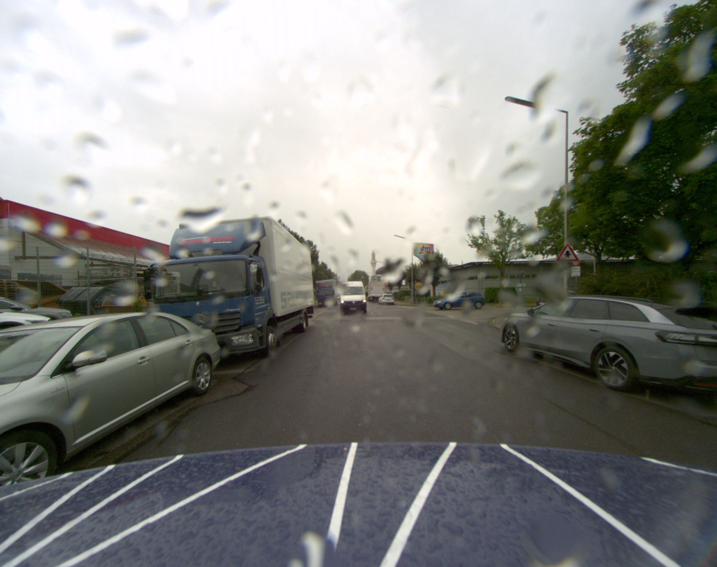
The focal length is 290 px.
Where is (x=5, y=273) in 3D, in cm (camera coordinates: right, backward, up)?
(-2176, -1773, 58)

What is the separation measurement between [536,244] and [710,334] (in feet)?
58.5

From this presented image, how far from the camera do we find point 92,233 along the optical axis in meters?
29.4

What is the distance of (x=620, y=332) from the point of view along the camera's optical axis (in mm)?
4806

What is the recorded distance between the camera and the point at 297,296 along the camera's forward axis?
10708mm

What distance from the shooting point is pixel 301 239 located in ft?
123

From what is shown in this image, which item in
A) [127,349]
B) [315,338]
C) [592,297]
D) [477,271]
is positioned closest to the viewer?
[127,349]

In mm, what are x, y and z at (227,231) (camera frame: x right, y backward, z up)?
(-3237, -7219, 1260)

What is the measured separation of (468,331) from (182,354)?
36.7ft

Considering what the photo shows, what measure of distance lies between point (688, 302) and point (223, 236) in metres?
14.9

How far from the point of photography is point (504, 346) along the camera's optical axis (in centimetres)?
794

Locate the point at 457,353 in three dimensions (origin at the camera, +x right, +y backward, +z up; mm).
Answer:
(2771, -8139, -1963)

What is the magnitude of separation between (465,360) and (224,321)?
19.0ft

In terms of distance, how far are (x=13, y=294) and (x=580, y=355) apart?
27.0 m

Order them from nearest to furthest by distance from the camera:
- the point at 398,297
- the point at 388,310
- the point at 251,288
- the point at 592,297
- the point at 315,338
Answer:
the point at 251,288, the point at 315,338, the point at 592,297, the point at 388,310, the point at 398,297

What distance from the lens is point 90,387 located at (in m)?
2.84

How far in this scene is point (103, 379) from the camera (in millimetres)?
2974

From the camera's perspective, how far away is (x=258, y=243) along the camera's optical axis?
24.1ft

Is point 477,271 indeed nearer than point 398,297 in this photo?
Yes

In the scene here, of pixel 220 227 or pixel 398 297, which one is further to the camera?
pixel 398 297

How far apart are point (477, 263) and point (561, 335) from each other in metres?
32.4

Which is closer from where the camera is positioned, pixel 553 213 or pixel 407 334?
pixel 407 334

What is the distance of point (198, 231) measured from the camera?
781 cm
